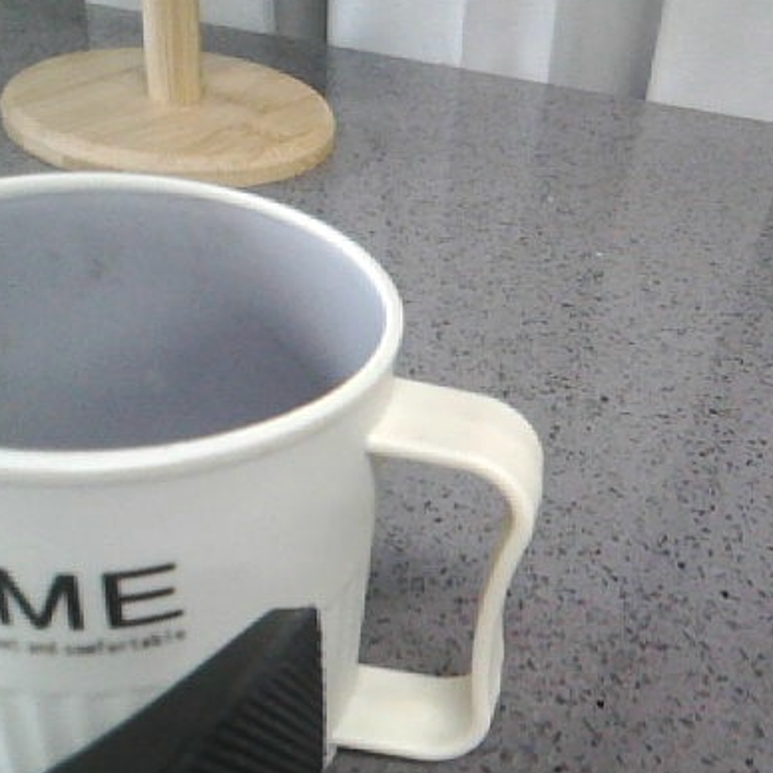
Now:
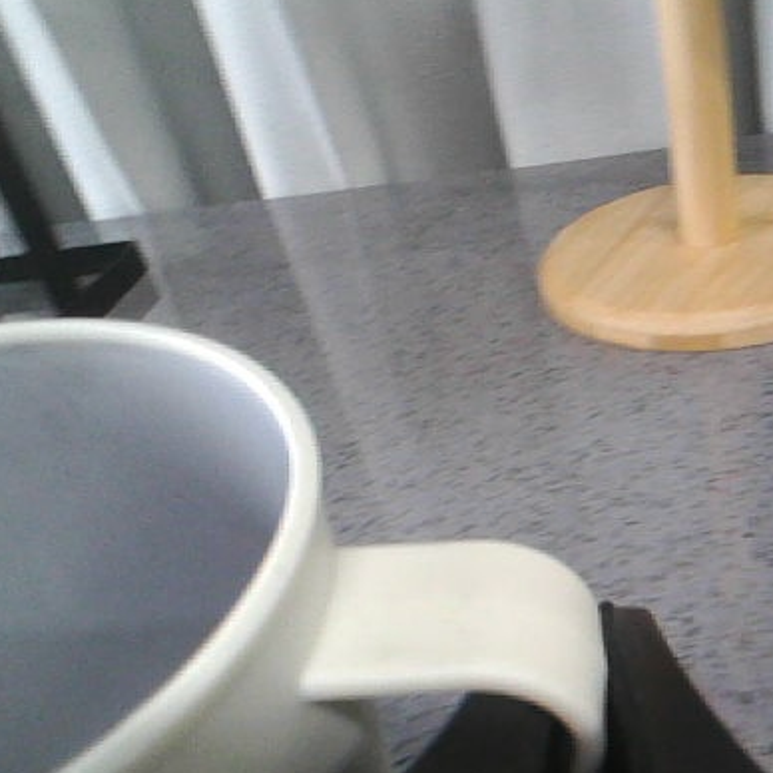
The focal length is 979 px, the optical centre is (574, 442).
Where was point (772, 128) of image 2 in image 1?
[330, 41]
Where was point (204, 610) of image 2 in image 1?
out of view
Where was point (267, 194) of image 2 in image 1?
out of view
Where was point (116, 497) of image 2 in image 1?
out of view
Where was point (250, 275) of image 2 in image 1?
out of view
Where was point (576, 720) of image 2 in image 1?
moved
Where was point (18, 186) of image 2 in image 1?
out of view
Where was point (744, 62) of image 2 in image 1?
out of view
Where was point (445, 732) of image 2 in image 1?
on the gripper
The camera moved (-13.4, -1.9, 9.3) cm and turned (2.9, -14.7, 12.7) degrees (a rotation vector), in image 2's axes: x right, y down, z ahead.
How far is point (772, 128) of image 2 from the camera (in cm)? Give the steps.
Same point in image 1: (330, 41)
Lens distortion: small
Corrected for the turn = (330, 41) rotated by (-2.9, 14.7, -12.7) degrees = (515, 145)
Disparity in x = 515 - 772 = -257 px
Pixels from centre = 515 - 574 = -59 px
Depth = (focal length * move right - pixels from centre * move ahead) / disparity = (979 * (-13.4) - (-59) * 9.3) / (-257) = (-13118.6 - (-548.7)) / (-257) = -12569.9 / (-257) = 48.9 cm
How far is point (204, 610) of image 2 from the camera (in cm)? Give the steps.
Same point in image 1: out of view, so can't triangulate
Estimated depth ~ 14.9 cm
